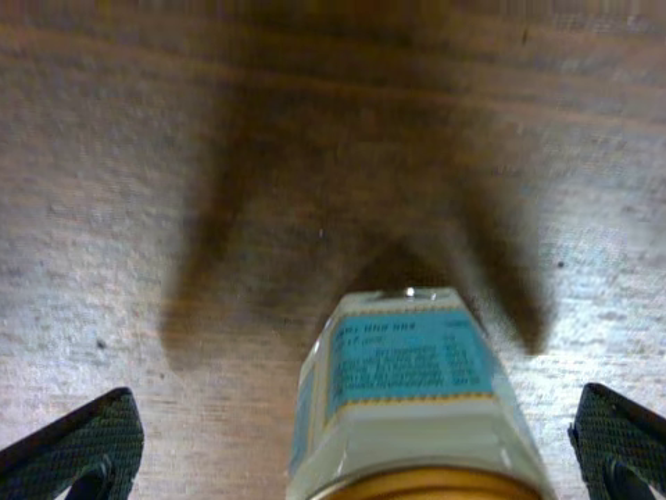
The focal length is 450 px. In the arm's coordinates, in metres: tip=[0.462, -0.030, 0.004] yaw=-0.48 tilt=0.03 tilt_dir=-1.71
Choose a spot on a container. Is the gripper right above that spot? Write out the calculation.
Container: at (411, 431)
Spot straight below the gripper: (357, 369)
Gap right in the image ≈ 0.008 m
Gap up in the image ≈ 0.024 m, after correcting for the viewing angle (in raw pixels, the point is below the landing spot)
Image right, in the arm's axes = (cos(yaw), sin(yaw)) = (cos(-0.48), sin(-0.48)) = (0.887, -0.462)
Image up, in the arm's axes = (-sin(yaw), cos(yaw)) = (0.462, 0.887)
Move = gap right × image right + gap up × image up = 0.008 × (0.887, -0.462) + 0.024 × (0.462, 0.887) = (0.018, 0.018) m
Goal = tip + move = (0.462, -0.030) + (0.018, 0.018) = (0.480, -0.012) m
Distance to move = √(0.018² + 0.018²) = 0.025 m
Lined up (within 0.02 m)? 0.025 ≥ 0.02, so no
